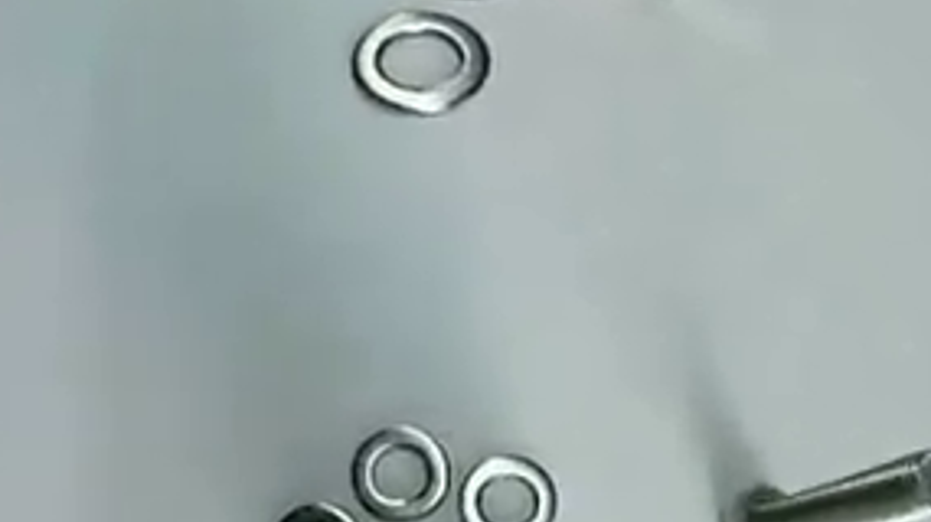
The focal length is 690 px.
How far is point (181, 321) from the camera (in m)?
0.151
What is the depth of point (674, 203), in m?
0.164
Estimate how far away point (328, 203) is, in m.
0.163
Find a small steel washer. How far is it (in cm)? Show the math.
Pixel: (501, 468)
Edges: (462, 504), (553, 504)
Size in the image = 553 − 462 = 91 px
True size ≈ 1.9 cm
Distance from the camera = focal length × true size / size in the image = 690 × 1.9 / 91 = 14.4 cm
